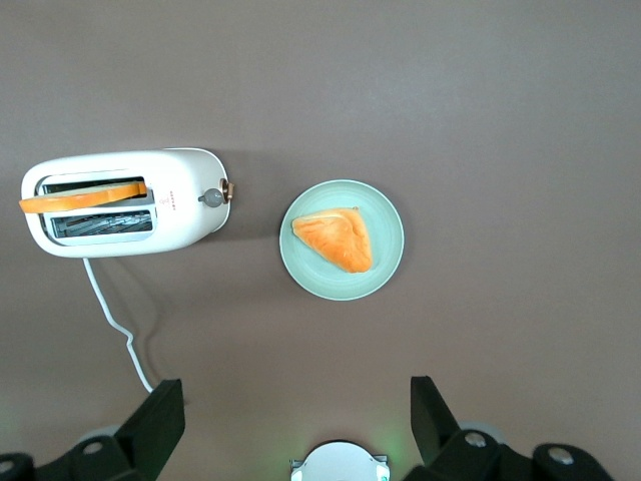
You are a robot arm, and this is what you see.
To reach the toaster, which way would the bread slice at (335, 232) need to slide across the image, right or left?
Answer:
Left
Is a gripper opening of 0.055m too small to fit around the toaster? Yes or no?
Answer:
Yes
